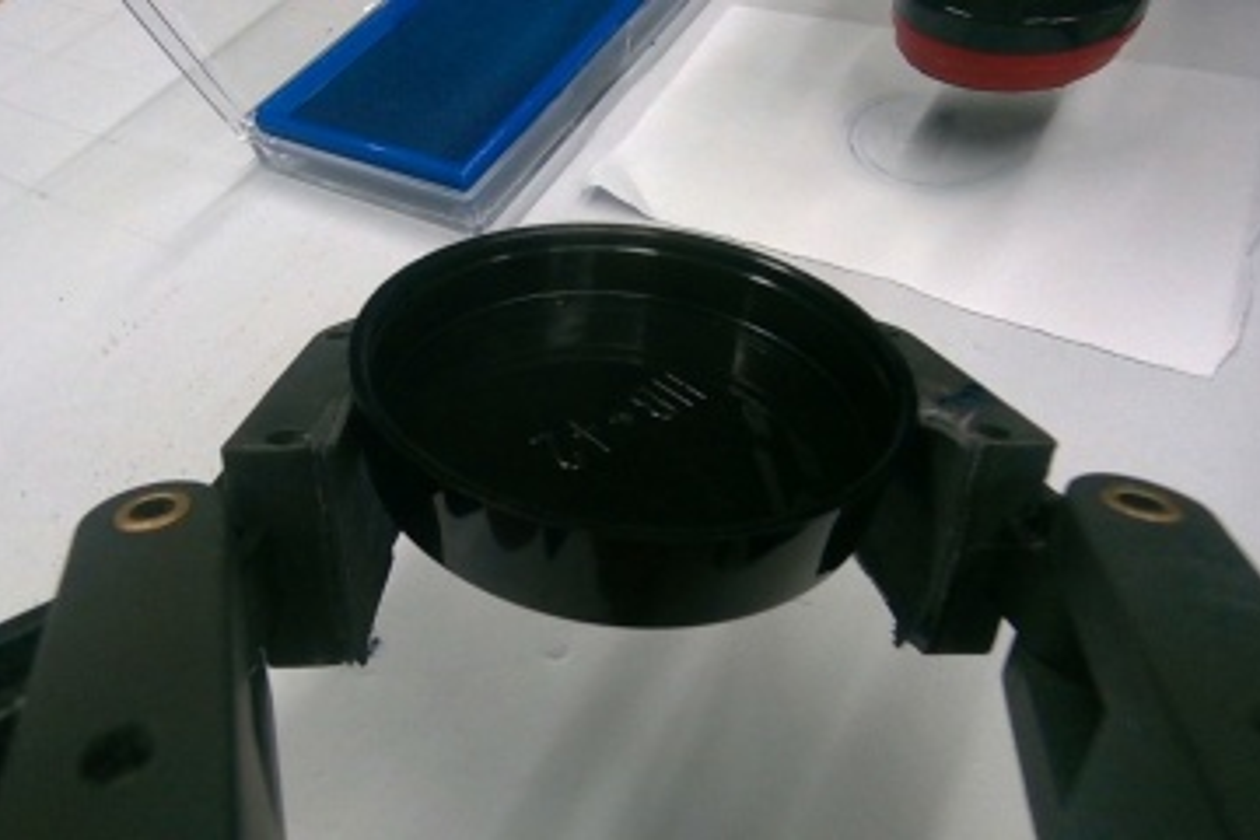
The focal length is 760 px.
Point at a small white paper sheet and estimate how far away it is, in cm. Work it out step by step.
Position in the image: (1055, 194)
Edges: (665, 87), (1259, 236)
Size in the image = sqrt((1259 - 665)**2 + (236 - 87)**2) = 612 px
True size ~ 15.1 cm
Distance from the camera = focal length * true size / size in the image = 760 * 15.1 / 612 = 18.8 cm
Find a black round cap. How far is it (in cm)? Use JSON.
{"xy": [621, 421], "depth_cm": 10.0}
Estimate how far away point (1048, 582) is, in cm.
7.3
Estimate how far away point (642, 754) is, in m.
0.126
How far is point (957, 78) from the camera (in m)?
0.176
